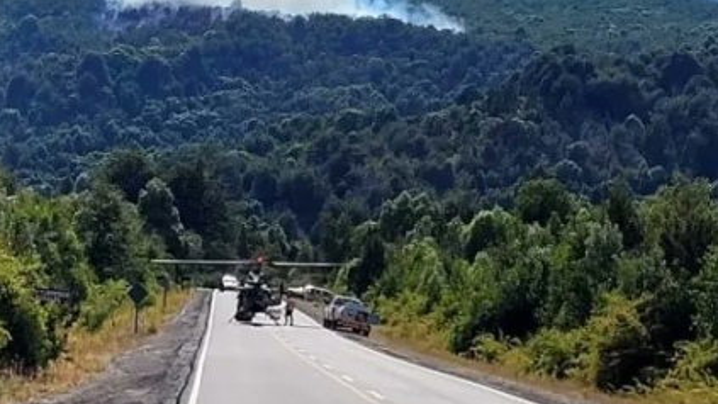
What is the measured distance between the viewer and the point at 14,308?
35.5m

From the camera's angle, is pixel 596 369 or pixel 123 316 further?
pixel 123 316

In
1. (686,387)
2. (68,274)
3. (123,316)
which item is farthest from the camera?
(123,316)

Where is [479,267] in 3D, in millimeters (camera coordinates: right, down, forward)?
(4490, 2430, 61155)

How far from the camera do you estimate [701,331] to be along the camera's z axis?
35.1m

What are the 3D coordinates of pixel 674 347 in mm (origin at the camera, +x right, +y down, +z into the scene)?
(6916, 3177, 35951)

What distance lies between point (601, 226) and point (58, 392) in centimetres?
1906

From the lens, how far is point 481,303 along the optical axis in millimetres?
54381

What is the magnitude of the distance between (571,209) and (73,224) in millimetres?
23031

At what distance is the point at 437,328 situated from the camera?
65196 mm

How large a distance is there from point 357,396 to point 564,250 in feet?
56.2

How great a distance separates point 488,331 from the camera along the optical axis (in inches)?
2086

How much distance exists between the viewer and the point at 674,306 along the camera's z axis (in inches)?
1429

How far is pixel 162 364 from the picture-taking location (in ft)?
137

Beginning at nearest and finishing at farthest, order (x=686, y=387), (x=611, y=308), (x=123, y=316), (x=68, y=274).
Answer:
(x=686, y=387), (x=611, y=308), (x=68, y=274), (x=123, y=316)

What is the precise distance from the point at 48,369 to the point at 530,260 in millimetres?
18946

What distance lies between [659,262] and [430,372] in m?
8.17

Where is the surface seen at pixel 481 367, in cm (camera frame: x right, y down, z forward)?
(354, 478, 4760)

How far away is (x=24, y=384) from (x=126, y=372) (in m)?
6.83

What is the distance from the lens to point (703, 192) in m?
39.6

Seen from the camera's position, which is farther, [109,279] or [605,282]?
[109,279]

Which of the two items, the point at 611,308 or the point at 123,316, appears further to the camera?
the point at 123,316

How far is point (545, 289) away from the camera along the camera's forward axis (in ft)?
161
